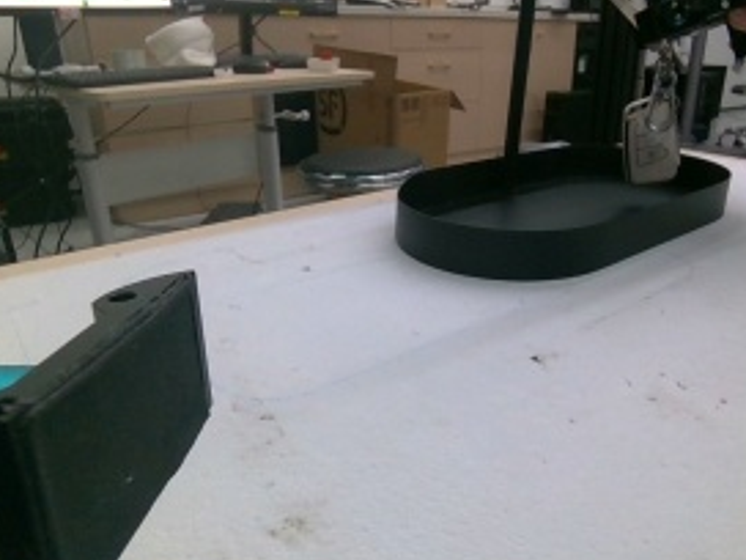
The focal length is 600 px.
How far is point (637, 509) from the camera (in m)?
0.180
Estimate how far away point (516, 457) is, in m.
0.201
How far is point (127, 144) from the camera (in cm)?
199.7
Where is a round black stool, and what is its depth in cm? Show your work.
Location: (363, 168)
Edges: (303, 174), (420, 166)
Apparent size = sqrt((420 - 303)^2 + (174 - 166)^2) = 117 px
True size ≈ 27.7 cm
Distance = focal length * true size / apparent size = 600 * 27.7 / 117 = 142.1 cm
